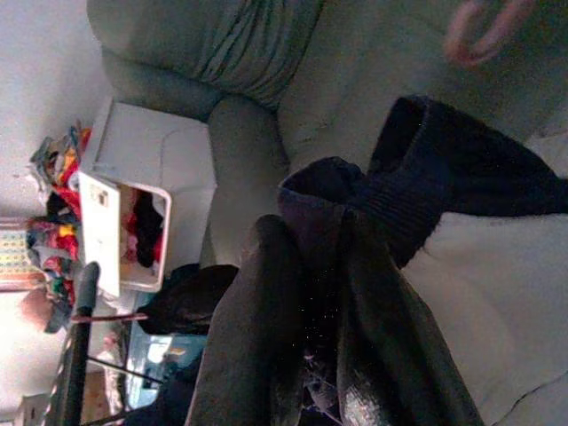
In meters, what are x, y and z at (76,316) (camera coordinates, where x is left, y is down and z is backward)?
(0.252, 0.124, -0.430)

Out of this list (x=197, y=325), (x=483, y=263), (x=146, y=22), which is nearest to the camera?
(x=483, y=263)

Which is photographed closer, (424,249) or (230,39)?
(424,249)

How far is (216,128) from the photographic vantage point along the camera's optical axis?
3.048 feet

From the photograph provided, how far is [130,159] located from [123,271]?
0.940 feet

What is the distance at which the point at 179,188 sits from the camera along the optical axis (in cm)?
77.3

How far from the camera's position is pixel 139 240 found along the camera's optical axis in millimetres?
873

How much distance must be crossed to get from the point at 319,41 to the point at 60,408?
0.771 meters

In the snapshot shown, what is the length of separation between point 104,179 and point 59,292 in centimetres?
97.1

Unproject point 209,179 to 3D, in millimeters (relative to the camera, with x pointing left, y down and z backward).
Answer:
(176, -77, -824)

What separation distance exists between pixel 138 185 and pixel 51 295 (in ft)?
3.355

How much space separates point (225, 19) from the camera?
0.814m

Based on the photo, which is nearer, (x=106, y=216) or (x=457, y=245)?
(x=457, y=245)

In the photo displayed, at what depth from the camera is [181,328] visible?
44.5 cm

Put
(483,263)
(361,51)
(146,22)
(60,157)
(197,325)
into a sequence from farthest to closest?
(60,157), (146,22), (361,51), (197,325), (483,263)

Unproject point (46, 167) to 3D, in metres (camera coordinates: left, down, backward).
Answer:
(0.731, -0.141, -1.090)

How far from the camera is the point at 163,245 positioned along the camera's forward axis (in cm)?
81.7

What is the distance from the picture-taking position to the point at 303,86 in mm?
816

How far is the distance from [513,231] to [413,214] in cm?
3.0

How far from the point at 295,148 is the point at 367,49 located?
0.266 metres

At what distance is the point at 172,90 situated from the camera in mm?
946

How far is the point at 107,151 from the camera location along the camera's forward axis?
2.519 feet

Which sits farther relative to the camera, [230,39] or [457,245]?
[230,39]
